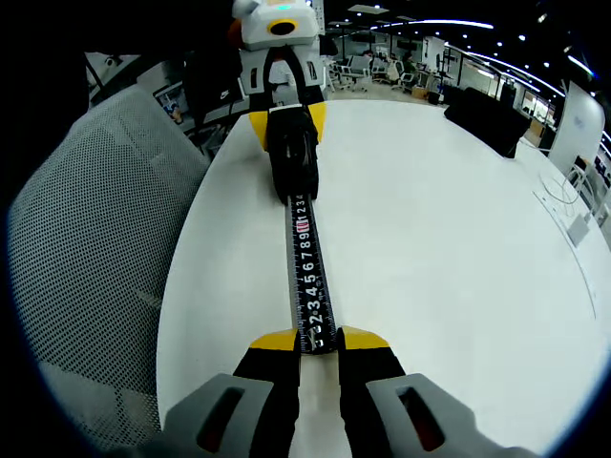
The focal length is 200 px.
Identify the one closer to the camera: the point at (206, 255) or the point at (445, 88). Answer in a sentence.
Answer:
Pretty sure it's the point at (206, 255).
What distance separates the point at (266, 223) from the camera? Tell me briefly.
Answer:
Roughly 19.2 centimeters from the viewpoint.
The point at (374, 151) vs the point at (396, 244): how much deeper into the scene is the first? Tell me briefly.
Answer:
Estimated 10.5 centimeters.
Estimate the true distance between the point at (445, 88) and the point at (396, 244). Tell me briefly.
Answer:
~526.0 centimeters
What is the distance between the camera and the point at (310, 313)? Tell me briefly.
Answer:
Maybe 12.5 centimeters.
